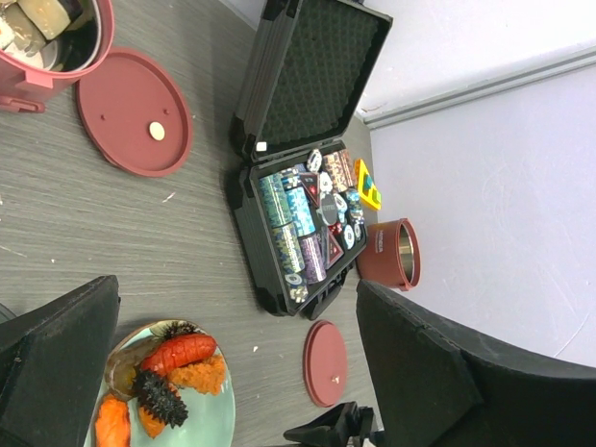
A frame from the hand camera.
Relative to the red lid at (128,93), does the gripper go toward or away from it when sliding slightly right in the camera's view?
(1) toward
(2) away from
2
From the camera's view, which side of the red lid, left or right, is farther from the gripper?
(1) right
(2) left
2
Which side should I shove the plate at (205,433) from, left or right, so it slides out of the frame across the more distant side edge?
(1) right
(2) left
2
